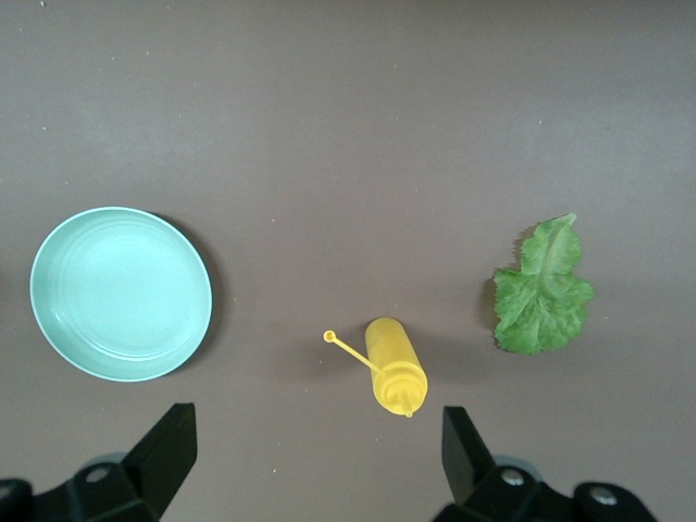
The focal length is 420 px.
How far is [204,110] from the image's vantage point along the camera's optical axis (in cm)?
45.5

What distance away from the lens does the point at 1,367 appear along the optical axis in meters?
0.498

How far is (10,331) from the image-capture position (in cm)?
49.1

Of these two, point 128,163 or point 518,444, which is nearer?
point 128,163

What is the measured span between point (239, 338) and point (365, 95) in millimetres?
312

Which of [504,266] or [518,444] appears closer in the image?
[504,266]

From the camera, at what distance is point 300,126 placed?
1.507 ft

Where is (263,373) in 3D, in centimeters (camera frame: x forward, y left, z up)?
(50.4, 10.4, -13.3)

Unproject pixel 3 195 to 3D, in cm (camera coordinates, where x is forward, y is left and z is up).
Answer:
(46.7, 38.8, 7.6)

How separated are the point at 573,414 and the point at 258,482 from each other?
0.404 metres

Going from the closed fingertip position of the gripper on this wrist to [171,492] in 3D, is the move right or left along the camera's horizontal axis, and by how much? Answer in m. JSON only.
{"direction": "left", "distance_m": 0.045}

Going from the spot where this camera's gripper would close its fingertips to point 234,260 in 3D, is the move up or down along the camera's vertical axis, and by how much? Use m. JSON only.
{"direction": "up", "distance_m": 0.062}

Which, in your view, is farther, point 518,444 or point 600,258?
point 518,444

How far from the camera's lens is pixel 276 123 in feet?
1.504

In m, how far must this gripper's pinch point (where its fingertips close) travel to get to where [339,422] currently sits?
0.378

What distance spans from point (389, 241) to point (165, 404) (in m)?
0.334

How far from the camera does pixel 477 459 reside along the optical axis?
11.4cm

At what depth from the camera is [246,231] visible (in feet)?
1.564

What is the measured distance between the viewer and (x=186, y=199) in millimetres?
470

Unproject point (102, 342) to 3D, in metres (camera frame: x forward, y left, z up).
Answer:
(0.487, 0.289, -0.093)

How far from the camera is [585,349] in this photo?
50.7cm

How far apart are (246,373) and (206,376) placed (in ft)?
0.160

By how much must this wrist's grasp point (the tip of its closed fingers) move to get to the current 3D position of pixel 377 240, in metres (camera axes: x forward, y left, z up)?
(0.317, -0.042, 0.085)

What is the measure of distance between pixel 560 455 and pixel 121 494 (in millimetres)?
569

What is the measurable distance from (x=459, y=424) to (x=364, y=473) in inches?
17.80
